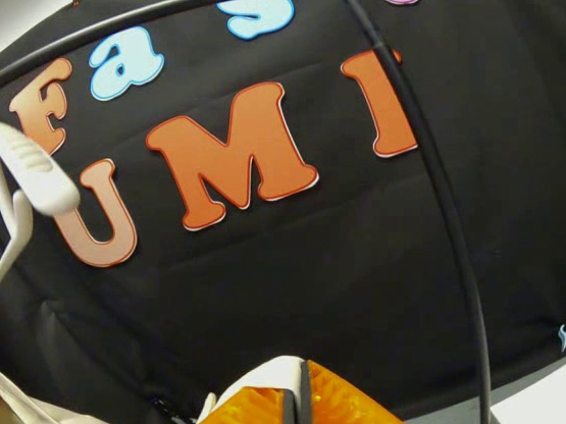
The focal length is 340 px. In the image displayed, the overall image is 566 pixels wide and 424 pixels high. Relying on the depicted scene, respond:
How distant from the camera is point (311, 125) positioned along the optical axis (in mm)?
794

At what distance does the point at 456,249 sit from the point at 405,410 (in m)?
1.10

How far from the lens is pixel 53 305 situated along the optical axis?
0.92 metres

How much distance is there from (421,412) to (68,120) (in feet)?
5.63

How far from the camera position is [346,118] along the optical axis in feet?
2.60

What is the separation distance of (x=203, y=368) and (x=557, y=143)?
1.51 m

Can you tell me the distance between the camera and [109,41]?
766 millimetres

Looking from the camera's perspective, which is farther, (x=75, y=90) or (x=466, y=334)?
(x=466, y=334)

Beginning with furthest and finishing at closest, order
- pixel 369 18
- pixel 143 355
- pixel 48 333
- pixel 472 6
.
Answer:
pixel 143 355 > pixel 48 333 > pixel 472 6 > pixel 369 18

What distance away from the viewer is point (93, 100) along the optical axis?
792 mm

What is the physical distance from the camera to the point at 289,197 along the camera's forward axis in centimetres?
82.0

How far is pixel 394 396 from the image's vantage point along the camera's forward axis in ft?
3.21

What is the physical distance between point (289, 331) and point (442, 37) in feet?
3.62

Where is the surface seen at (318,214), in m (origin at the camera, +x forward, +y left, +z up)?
(0.832, -0.092, -0.008)

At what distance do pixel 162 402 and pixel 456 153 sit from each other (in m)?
1.48

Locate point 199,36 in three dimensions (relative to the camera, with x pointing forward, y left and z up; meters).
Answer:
(0.760, 0.235, 0.551)

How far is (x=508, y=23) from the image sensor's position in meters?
0.72

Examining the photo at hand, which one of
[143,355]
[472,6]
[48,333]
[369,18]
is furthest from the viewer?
[143,355]

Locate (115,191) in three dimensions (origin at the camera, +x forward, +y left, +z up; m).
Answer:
(0.831, 0.471, 0.067)

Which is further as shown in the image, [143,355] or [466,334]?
[143,355]

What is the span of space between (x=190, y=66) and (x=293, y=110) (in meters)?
0.32

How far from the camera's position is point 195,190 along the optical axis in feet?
2.69

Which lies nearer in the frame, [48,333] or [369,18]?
[369,18]
